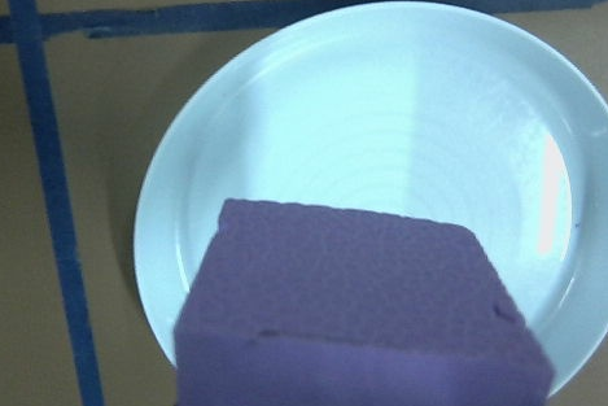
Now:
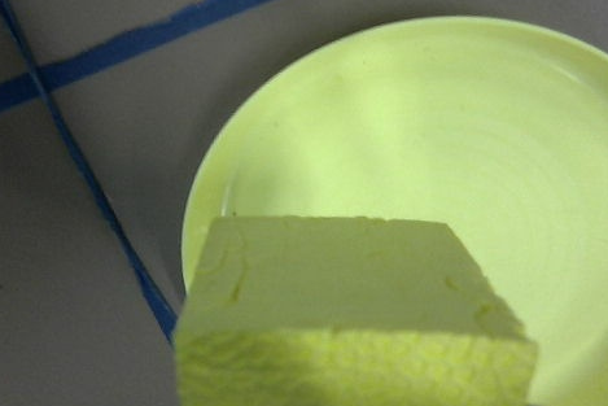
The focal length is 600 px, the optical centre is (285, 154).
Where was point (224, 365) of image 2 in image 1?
moved
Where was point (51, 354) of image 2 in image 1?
out of view
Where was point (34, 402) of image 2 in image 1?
out of view
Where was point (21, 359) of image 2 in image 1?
out of view
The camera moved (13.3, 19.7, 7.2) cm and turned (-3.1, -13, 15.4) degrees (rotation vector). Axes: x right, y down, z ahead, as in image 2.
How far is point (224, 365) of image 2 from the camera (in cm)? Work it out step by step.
Match in image 1: it moved, so can't triangulate
Estimated depth ≈ 9.6 cm
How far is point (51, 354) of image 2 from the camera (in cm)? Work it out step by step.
Match in image 1: out of view, so can't triangulate
Estimated depth ≈ 29.3 cm
